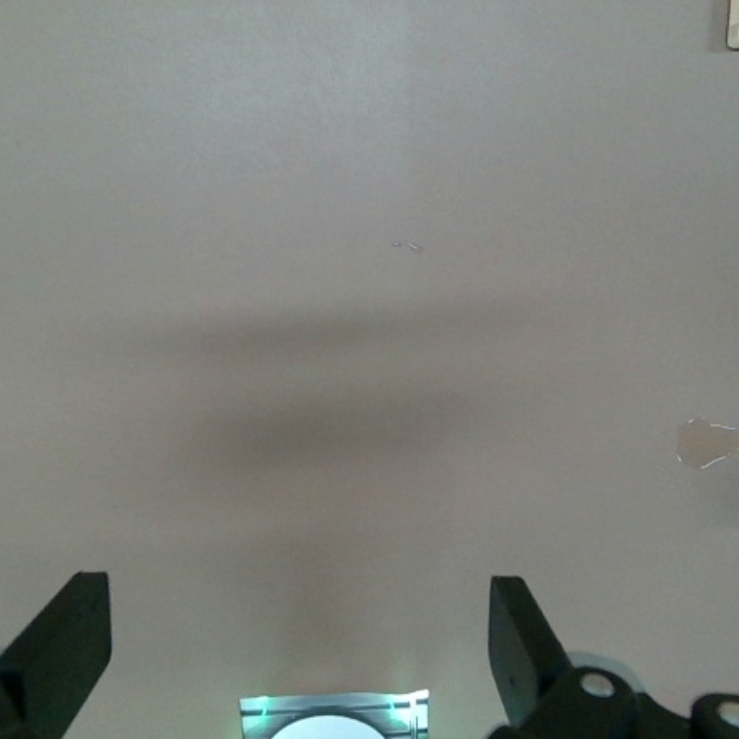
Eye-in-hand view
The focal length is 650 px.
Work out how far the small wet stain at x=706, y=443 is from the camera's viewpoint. 59.4 cm
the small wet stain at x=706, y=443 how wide 5.4 cm
